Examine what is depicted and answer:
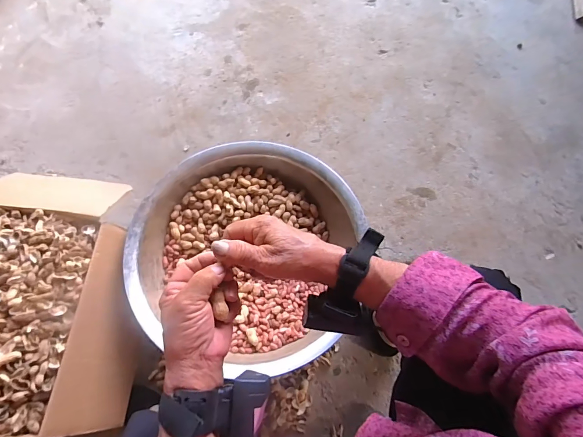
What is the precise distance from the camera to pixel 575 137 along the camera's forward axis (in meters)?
0.756

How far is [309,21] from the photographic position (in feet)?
3.118

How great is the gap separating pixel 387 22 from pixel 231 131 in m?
0.555

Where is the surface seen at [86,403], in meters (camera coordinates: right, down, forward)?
(-0.324, 0.293, 0.534)

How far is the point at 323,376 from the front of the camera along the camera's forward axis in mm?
678

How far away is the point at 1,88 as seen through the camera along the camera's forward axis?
0.849 metres

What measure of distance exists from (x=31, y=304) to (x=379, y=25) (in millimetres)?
1032

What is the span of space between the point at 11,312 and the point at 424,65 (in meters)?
1.043

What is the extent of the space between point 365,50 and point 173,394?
931 mm

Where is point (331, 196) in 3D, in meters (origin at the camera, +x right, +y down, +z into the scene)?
(0.085, -0.048, 0.721)

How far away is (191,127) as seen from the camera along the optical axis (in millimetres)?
809

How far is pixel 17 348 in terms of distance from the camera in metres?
0.505

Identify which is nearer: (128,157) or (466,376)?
(466,376)

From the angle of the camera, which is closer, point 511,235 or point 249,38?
point 511,235

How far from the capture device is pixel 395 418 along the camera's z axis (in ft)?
1.442

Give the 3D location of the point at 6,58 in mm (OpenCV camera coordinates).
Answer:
(-741, -416, 876)

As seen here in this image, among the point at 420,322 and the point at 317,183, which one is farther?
the point at 317,183

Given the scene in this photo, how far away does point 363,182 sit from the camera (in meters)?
0.804

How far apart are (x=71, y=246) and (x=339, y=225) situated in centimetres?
50.2

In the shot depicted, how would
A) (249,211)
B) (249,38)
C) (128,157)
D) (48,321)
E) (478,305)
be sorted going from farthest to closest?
(249,38) > (128,157) > (249,211) > (48,321) > (478,305)

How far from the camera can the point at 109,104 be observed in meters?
0.839

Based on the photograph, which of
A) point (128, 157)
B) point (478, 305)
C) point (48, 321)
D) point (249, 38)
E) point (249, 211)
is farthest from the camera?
point (249, 38)

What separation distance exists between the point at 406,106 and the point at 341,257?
0.679 m
